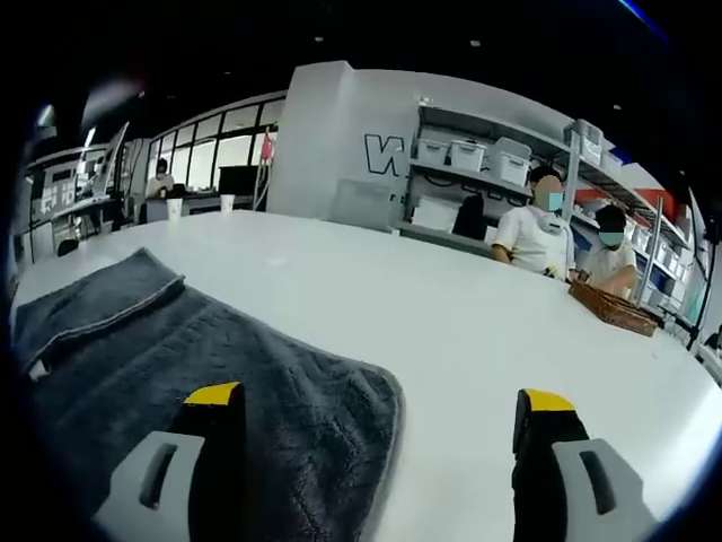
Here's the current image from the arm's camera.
Can you estimate how far the white tabletop at column 474, row 328 is from the point at column 527, row 386 in centimeters?
12.2 cm.
distance camera the white tabletop at column 474, row 328
(in centimeters)
30.3 cm.
From where the camera stands, is the point at column 522, row 401 or the point at column 225, row 128 closer?
The point at column 522, row 401.
Could you estimate how far the point at column 175, row 323 is from the camera in centimeters?
17.8 cm.
camera to the point at column 527, row 386 distance pls
(in centimeters)
19.1 cm.
Please report the distance between the lens and the point at column 300, row 289. (in centimeters)
32.5 cm.
